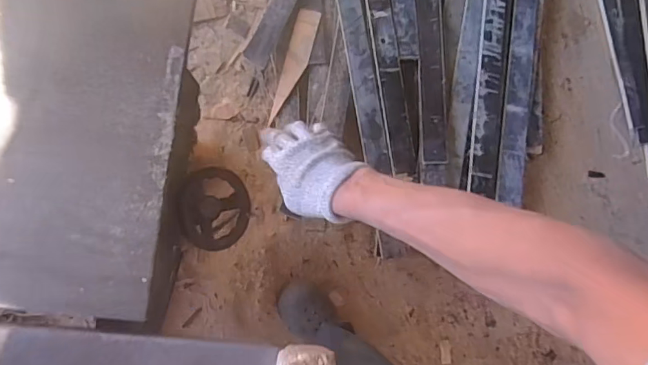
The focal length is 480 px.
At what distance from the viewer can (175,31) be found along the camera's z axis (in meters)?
0.565

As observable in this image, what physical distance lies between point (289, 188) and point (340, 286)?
85.1 cm

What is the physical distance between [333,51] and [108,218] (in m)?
0.906

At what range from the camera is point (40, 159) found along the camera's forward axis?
527mm

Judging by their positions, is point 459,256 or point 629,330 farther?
point 459,256

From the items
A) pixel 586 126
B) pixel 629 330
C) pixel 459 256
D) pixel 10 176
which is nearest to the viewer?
pixel 629 330

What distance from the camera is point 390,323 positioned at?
1.390 meters

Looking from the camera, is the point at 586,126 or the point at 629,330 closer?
the point at 629,330

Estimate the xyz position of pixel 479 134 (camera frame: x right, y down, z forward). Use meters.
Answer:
(0.418, -0.132, 1.341)

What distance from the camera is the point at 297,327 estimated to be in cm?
122.5

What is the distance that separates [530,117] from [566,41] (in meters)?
0.378

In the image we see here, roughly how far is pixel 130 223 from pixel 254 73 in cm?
86.9

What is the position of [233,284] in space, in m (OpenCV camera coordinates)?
(-0.231, 0.256, 1.198)

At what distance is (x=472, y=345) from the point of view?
1423 millimetres

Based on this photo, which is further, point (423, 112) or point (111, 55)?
point (423, 112)

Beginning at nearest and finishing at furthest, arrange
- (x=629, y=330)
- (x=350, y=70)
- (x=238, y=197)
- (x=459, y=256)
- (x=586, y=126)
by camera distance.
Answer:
(x=629, y=330) → (x=459, y=256) → (x=238, y=197) → (x=350, y=70) → (x=586, y=126)

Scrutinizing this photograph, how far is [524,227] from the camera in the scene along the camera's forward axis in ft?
1.112

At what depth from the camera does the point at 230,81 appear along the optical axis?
1.319 metres

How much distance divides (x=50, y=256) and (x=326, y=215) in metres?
0.307

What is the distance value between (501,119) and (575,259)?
45.24 inches

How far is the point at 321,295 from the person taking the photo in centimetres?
128.3

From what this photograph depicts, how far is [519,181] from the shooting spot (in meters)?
1.354

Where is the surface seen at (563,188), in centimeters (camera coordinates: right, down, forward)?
(73.6, 2.0, 154.6)
